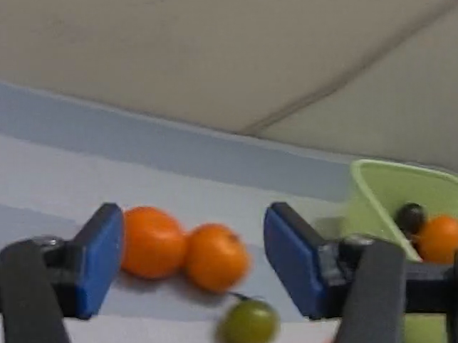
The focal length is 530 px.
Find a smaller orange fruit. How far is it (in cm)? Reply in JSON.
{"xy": [219, 260], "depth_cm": 25.6}
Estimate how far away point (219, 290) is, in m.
0.26
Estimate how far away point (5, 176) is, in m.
0.27
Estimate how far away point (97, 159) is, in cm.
32.4
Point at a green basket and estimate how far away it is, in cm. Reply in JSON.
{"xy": [440, 193], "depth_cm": 42.7}
